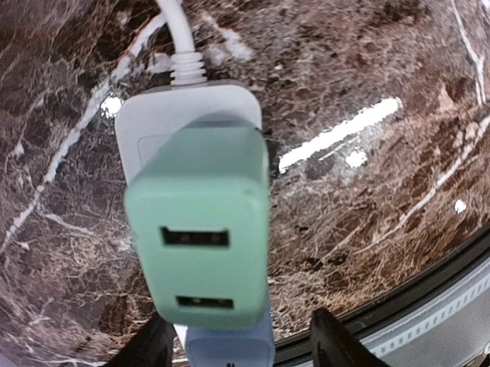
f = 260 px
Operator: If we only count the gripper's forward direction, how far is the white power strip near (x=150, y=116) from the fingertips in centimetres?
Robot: Around 1.8 cm forward.
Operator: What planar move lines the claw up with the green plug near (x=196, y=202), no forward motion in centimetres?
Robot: Roughly 0.9 cm to the left and 6.7 cm up.
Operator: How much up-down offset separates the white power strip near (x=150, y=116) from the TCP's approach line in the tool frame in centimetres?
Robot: Moving 7.5 cm up aligns it.
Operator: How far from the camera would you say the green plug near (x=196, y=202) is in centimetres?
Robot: The green plug near (x=196, y=202) sits about 4.1 cm away.
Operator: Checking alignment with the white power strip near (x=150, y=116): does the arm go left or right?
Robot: left
